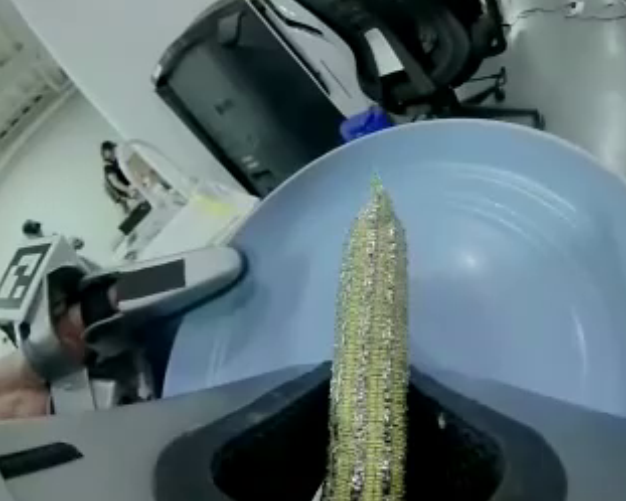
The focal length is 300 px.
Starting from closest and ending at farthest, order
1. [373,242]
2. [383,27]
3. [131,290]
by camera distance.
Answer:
1. [373,242]
2. [131,290]
3. [383,27]

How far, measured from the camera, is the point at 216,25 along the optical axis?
98.2 cm

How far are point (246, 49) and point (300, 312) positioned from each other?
4.079ft

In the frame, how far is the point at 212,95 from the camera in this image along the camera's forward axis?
3.888ft

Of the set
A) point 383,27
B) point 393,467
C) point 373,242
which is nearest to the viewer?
point 393,467

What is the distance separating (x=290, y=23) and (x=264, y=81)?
32.8 centimetres

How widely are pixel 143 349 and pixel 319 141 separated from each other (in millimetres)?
1254

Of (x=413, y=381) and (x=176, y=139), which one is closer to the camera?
(x=413, y=381)

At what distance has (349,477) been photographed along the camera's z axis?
7.1 cm

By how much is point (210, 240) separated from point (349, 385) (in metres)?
0.77

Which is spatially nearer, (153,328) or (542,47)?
(153,328)

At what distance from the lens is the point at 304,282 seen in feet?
0.62

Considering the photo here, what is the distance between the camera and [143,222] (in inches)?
73.56

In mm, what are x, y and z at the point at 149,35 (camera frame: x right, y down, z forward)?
(-882, -1066, 1281)

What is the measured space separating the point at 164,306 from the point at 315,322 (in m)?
0.09

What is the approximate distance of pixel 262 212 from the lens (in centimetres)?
20.5

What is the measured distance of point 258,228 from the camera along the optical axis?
0.20m

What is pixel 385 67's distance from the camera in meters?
0.87

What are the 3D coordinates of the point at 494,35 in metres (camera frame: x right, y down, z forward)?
(0.600, -0.737, 0.766)

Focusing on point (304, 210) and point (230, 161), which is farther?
point (230, 161)

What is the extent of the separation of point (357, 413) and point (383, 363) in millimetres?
15

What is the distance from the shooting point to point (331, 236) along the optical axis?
18.9 centimetres

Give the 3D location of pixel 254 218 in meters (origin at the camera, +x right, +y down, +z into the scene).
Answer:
(-0.040, -0.021, 0.206)
